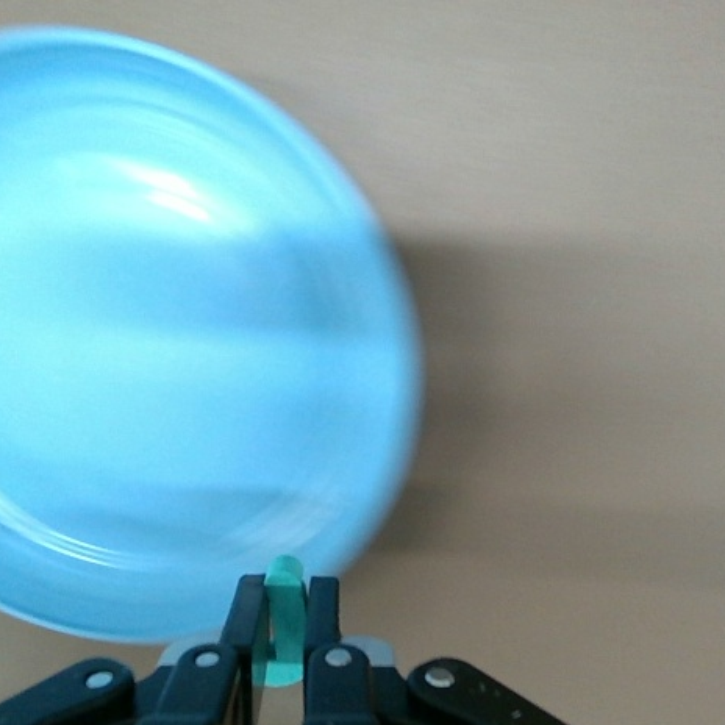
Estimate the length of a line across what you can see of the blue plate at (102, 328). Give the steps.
True size ≈ 19.8 cm
Edges: (121, 36), (121, 639)
Size in the image = 639 − 36 = 603 px
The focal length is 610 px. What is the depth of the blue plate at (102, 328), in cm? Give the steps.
Depth = focal length × true size ÷ size in the image = 610 × 19.8 ÷ 603 = 20.0 cm
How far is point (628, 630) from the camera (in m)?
0.232
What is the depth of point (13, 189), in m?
0.192
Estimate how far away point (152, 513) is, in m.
0.221
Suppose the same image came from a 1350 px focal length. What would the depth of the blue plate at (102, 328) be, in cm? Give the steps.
Depth = focal length × true size ÷ size in the image = 1350 × 19.8 ÷ 603 = 44.3 cm
